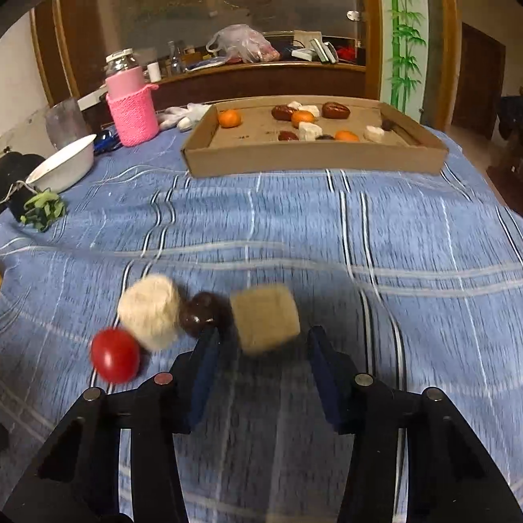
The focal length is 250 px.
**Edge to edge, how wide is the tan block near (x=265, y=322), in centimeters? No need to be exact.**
3 cm

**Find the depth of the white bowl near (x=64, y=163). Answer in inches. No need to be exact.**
10 in

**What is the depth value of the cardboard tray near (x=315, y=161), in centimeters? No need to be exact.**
22 cm

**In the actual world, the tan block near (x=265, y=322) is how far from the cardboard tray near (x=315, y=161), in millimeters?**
180 mm

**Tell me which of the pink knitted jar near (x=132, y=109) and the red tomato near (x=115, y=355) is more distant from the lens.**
The pink knitted jar

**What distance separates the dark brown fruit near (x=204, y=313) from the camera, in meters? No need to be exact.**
0.12 m

